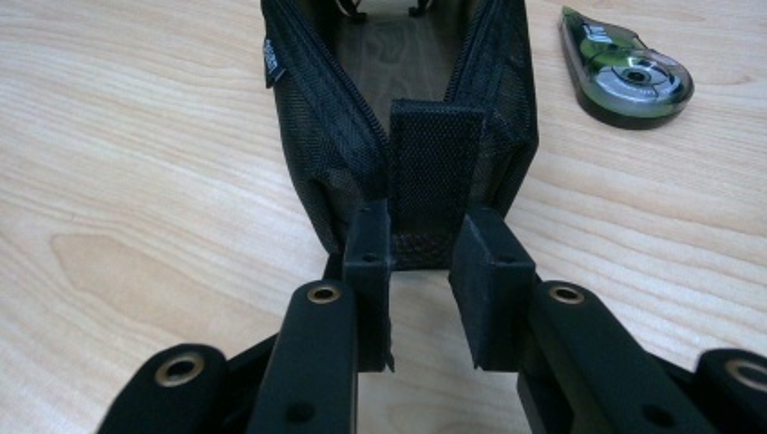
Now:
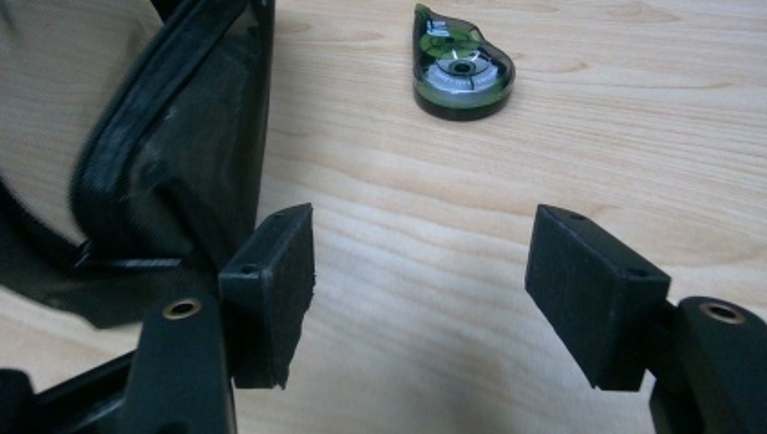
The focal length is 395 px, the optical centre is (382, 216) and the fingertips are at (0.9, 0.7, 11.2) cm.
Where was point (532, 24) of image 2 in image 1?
[682, 33]
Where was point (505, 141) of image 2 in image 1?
[684, 153]
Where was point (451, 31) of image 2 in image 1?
[612, 37]
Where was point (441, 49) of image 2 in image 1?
[614, 57]
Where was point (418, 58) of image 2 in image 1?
[578, 63]
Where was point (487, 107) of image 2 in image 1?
[663, 118]
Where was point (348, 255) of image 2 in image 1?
[555, 257]
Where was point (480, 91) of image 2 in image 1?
[660, 101]
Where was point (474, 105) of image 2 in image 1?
[651, 115]
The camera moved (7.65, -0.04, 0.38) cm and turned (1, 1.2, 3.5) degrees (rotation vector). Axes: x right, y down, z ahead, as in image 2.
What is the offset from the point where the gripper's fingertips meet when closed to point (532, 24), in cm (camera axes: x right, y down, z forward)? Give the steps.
Same point in image 1: (682, 33)
Lens distortion: small
With the camera's turn undone = (682, 33) rotated by (-1, -1.2, -3.5) degrees = (656, 27)
Shift in x = 656 - 532 = 124 px
Pixels from centre = 656 - 382 = 274 px
Depth = (focal length × move right - pixels from centre × move ahead) / shift = (395 × 7.65 - 274 × 0.38) / 124 = (3021.75 - 104.12) / 124 = 2917.63 / 124 = 23.5 cm
Right of the camera ≈ 9.0 cm
Down from the camera ≈ -11.6 cm
Offset = (right, down, depth) - fingertips = (9.0, -11.6, 23.5) - (0.9, 0.7, 11.2) = (8.1, -12.3, 12.3) cm
Would the fingertips close on that exact spot? no
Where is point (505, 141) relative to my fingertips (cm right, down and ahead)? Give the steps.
Same point in image 1: (684, 153)
Lens distortion: small
With the camera's turn undone = (684, 153) rotated by (-1, -1.2, -3.5) degrees = (666, 143)
Shift in x = 666 - 505 = 161 px
Pixels from centre = 666 - 382 = 284 px
Depth = (focal length × move right - pixels from centre × move ahead) / shift = (395 × 7.65 - 284 × 0.38) / 161 = (3021.75 - 107.92) / 161 = 2913.83 / 161 = 18.1 cm
Right of the camera = (x - centre x) × depth / focal length = (505 - 382) × 18.1 / 395 = 5.6 cm
Down from the camera = (y - centre y) × depth / focal length = (141 - 216) × 18.1 / 395 = -3.4 cm
Offset = (right, down, depth) - fingertips = (5.6, -3.4, 18.1) - (0.9, 0.7, 11.2) = (4.7, -4.1, 6.9) cm
Would the fingertips close on that exact spot? no
